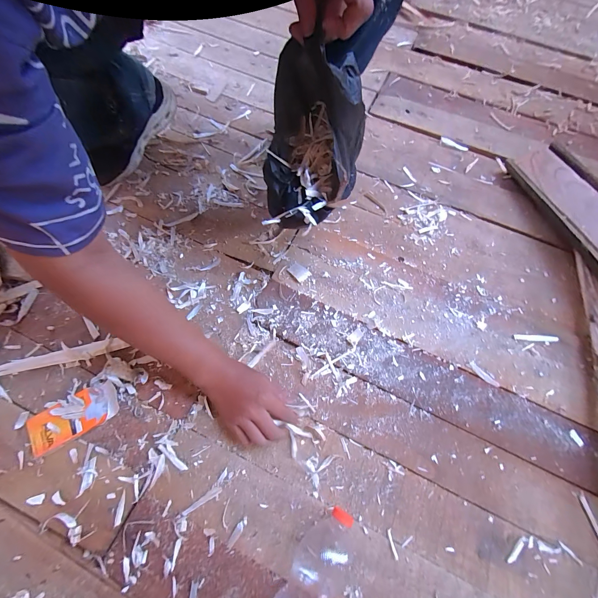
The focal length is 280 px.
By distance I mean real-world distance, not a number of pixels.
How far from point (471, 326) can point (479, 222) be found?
229 mm

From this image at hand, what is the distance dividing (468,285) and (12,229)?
0.620 meters

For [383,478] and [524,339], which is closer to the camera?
[383,478]

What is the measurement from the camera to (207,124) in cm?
63.3

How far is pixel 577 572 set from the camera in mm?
359

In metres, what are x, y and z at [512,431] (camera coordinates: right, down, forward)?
(0.323, 0.200, 0.419)

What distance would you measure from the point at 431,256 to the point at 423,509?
0.409 metres

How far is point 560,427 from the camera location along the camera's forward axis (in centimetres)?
42.2

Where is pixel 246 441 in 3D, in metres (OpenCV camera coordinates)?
(-0.070, 0.193, 0.375)

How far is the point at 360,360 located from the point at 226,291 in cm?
25.8

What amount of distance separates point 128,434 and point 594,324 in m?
0.758

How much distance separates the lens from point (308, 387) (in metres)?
0.435

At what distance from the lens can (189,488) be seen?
0.376 m

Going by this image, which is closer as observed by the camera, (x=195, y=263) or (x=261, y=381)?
(x=261, y=381)

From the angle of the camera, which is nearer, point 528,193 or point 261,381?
point 261,381

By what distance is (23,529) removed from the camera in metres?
0.353

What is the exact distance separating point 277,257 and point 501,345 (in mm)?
415

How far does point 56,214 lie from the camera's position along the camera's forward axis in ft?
0.787

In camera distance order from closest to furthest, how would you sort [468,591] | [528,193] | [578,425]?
[468,591], [578,425], [528,193]

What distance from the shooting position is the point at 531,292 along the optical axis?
511 mm

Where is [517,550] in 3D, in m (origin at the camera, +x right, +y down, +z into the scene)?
(0.288, 0.332, 0.365)

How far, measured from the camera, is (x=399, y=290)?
0.497 meters

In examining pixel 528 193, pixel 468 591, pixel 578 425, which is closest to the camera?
pixel 468 591
